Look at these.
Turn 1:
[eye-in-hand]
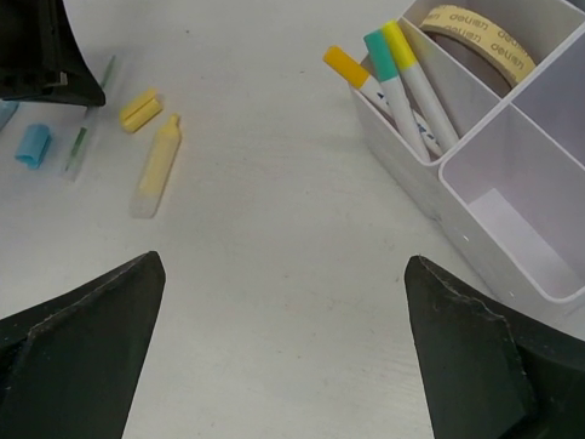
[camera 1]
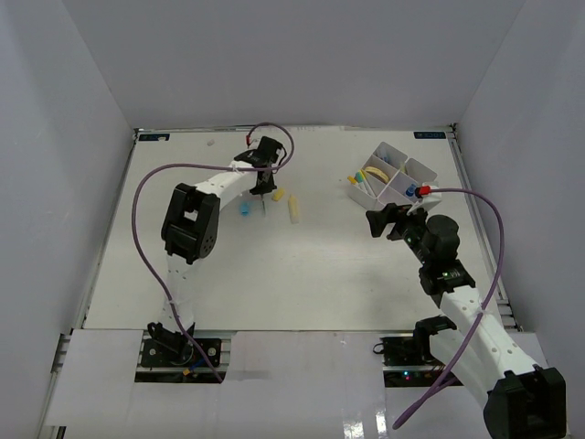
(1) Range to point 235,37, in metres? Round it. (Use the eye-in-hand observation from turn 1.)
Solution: 0.47 m
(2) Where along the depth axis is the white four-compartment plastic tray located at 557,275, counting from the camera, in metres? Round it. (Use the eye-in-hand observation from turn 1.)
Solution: 0.28 m
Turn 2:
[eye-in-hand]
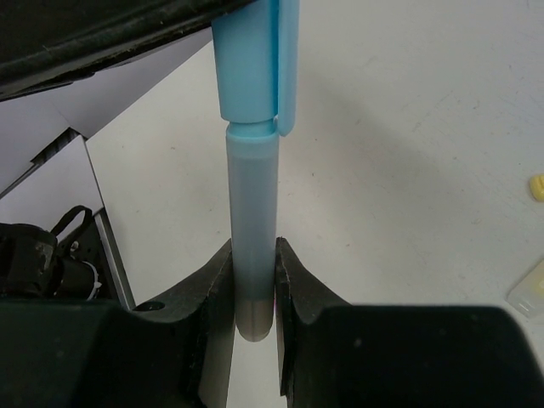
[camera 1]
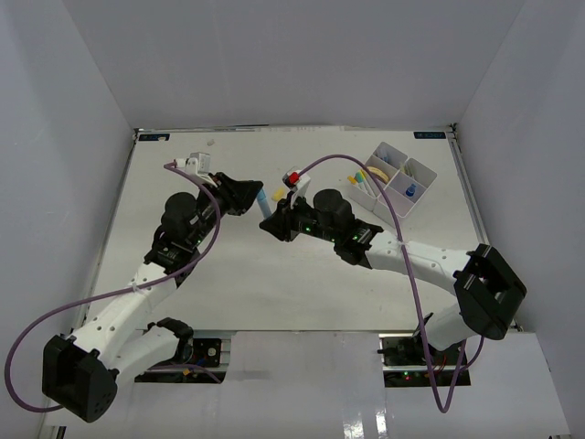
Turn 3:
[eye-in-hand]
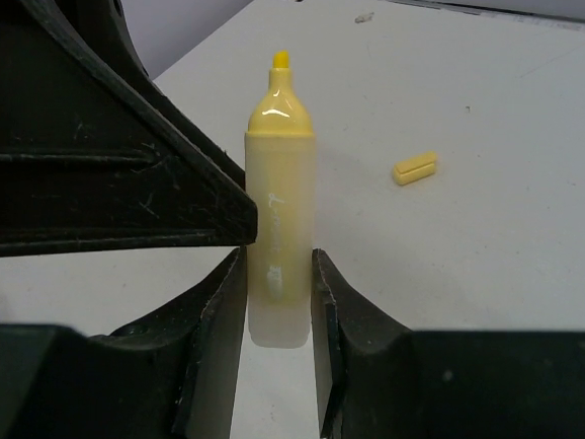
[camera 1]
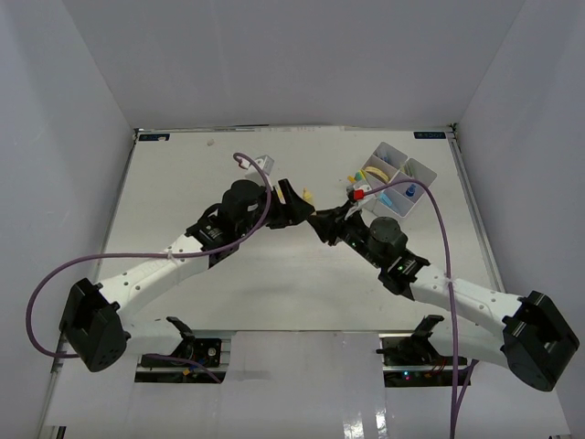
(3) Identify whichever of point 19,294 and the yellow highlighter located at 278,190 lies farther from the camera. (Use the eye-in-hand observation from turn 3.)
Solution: point 19,294
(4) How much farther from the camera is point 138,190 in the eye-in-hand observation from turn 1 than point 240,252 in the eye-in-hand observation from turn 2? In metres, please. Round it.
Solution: 0.30 m
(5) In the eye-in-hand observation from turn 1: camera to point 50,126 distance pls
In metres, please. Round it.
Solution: 0.49 m
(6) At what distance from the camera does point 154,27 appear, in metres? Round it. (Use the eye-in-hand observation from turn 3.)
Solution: 0.70 m
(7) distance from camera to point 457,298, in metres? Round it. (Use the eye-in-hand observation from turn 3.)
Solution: 0.33 m
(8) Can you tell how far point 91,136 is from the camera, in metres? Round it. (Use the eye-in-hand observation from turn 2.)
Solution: 0.63 m
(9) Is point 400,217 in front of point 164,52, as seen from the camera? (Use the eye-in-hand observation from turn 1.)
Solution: yes
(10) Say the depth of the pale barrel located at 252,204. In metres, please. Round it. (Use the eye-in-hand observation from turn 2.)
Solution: 0.10 m
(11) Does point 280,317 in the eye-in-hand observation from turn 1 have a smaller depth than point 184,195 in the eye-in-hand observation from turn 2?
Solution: yes
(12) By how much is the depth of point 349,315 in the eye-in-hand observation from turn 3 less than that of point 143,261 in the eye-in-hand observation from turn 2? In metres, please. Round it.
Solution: 0.34 m
